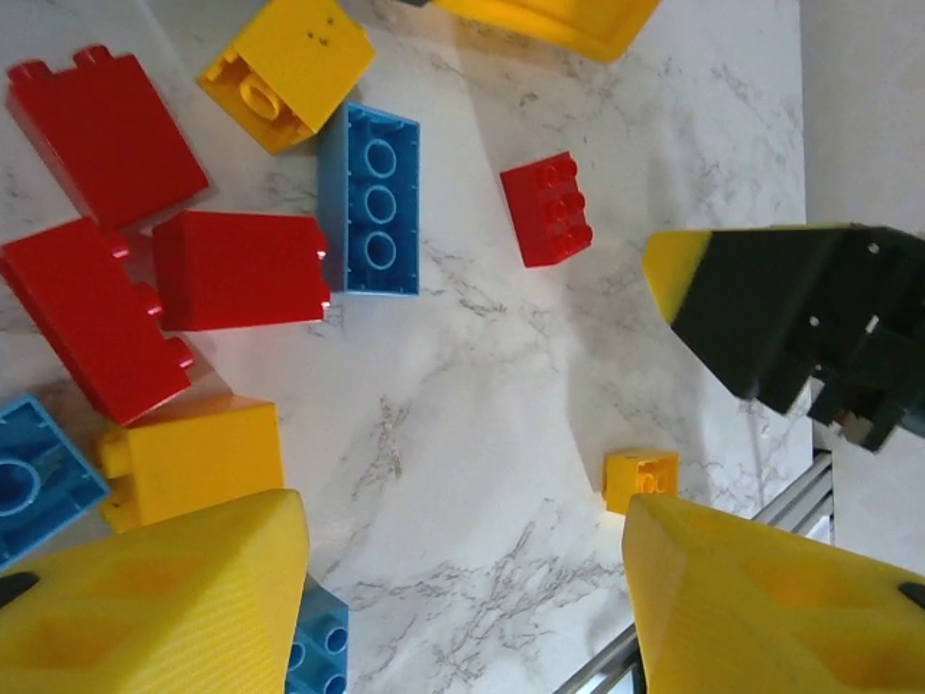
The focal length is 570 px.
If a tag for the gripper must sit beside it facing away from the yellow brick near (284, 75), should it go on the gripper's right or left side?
Right.
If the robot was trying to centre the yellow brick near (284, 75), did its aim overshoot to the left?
No.
